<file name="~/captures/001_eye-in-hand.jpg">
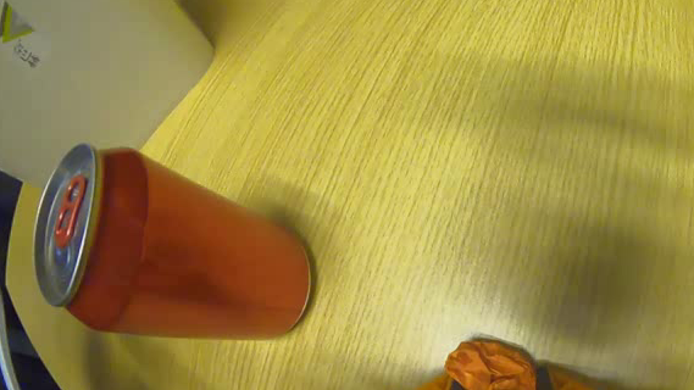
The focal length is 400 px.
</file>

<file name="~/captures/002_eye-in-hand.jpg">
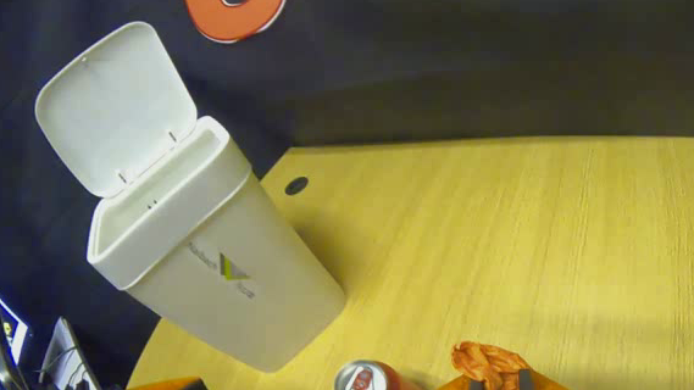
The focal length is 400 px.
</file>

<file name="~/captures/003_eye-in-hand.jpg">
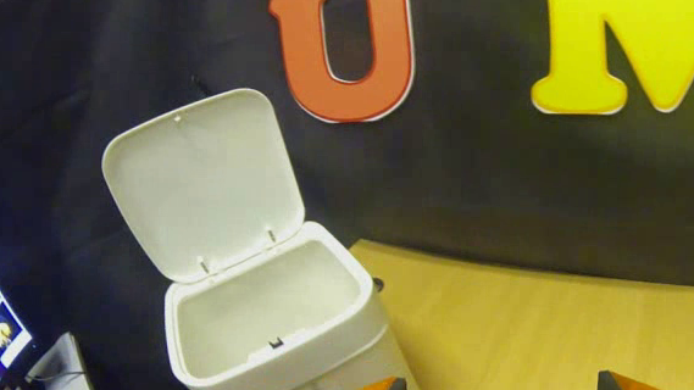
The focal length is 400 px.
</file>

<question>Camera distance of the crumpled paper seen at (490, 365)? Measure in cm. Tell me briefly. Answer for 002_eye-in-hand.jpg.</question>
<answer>Somewhere near 13.2 cm.</answer>
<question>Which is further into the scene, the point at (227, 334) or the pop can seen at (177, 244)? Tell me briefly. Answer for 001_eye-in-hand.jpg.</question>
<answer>The point at (227, 334), I'd say.</answer>
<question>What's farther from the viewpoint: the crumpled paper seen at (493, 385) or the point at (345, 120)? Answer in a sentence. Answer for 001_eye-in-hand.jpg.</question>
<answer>The point at (345, 120) is further.</answer>
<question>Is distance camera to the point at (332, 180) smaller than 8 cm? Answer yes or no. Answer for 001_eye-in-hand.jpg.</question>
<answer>no</answer>
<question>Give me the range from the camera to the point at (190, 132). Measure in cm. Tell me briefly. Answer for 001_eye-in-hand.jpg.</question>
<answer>Around 27.2 cm.</answer>
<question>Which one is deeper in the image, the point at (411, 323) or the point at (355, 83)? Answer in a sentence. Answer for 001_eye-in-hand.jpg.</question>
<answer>I think the point at (355, 83).</answer>
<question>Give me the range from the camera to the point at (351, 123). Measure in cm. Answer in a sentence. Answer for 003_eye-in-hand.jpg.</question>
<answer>The point at (351, 123) sits about 67.5 cm away.</answer>
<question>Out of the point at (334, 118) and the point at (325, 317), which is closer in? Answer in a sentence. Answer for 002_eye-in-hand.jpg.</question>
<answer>The point at (325, 317) is in front.</answer>
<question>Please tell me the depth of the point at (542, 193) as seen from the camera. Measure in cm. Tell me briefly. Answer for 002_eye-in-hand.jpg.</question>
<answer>51.4 cm from the camera.</answer>
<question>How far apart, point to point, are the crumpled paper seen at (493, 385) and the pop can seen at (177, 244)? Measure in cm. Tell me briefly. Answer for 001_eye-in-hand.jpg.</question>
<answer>11.5 cm or so.</answer>
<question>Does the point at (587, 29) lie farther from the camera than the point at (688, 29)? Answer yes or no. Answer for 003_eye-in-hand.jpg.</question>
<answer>yes</answer>
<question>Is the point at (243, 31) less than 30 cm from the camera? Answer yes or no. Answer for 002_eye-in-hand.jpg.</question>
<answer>no</answer>
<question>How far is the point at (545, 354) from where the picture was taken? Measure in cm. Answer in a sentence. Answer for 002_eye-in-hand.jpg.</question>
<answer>It's about 33.8 cm away.</answer>
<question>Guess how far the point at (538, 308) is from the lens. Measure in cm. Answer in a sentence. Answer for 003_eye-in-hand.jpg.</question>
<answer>It's about 55.9 cm away.</answer>
